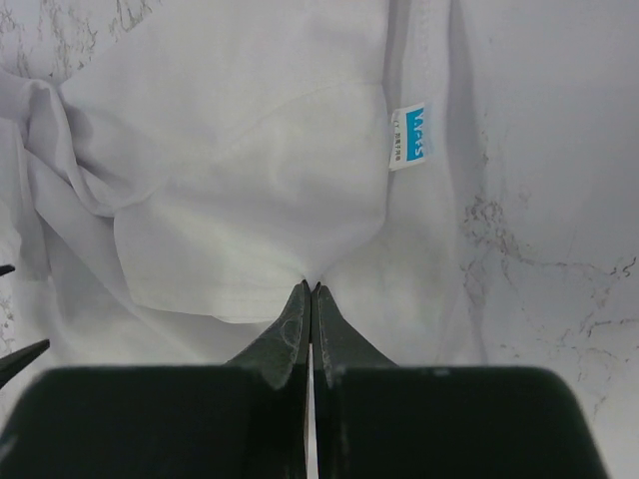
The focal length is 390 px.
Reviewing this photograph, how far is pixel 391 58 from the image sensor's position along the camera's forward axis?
0.167 metres

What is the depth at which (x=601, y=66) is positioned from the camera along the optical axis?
134 millimetres

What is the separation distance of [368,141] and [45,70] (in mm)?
264

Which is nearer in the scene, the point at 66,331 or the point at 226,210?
the point at 226,210

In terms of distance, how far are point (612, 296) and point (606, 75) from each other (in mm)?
79

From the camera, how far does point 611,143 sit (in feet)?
0.444

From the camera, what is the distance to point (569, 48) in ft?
0.449

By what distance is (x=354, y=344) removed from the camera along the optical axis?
0.089m

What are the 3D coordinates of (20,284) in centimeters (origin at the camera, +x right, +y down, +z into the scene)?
(-24.3, 3.6, 31.5)

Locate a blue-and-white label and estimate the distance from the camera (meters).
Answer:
[411,137], 0.168 meters

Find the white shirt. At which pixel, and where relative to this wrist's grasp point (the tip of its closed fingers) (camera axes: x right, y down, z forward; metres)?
(230, 150), offset (-0.045, -0.069, 0.058)

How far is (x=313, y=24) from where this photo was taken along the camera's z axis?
17.6cm

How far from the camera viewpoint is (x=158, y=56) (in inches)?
9.01

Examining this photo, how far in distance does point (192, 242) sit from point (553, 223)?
17.3cm

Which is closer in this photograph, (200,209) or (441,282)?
(441,282)

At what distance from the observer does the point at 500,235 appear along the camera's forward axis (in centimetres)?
15.7

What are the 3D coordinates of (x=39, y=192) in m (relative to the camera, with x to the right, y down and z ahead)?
(-0.183, -0.032, 0.254)

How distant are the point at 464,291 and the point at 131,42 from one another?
9.44 inches

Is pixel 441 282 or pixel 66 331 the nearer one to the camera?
pixel 441 282
